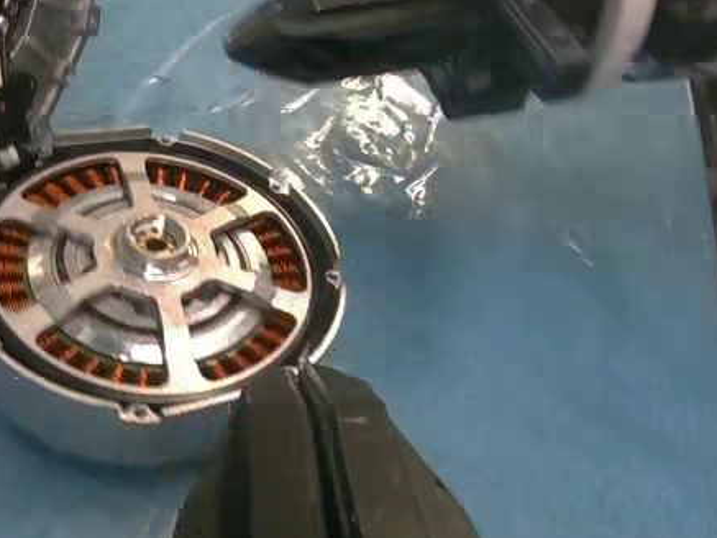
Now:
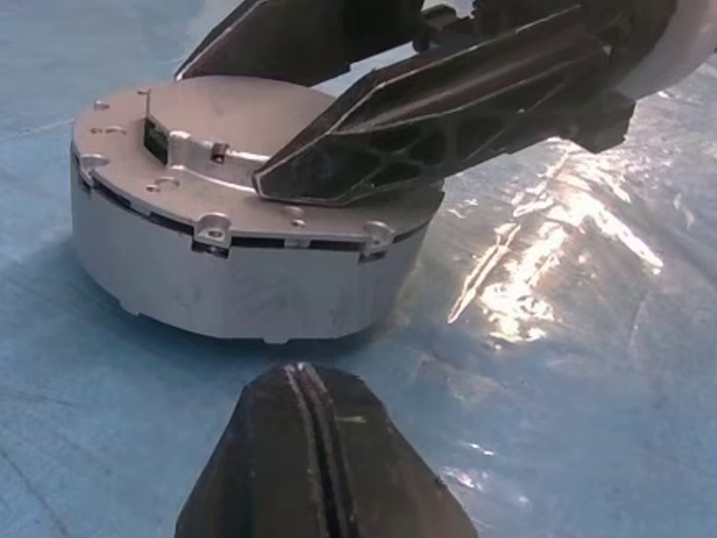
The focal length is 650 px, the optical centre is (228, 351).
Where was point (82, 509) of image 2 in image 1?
out of view
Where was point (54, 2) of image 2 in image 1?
out of view
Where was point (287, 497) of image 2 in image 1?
on the gripper
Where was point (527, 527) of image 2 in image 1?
out of view
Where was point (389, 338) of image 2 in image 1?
hidden
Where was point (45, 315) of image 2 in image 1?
out of view
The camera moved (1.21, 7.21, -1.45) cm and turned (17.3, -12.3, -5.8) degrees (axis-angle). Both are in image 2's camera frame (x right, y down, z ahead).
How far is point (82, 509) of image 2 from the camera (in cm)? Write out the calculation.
Match in image 1: out of view, so can't triangulate
Estimated depth ≈ 11.5 cm
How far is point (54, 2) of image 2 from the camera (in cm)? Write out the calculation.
Match in image 1: out of view, so can't triangulate
Estimated depth ≈ 44.0 cm
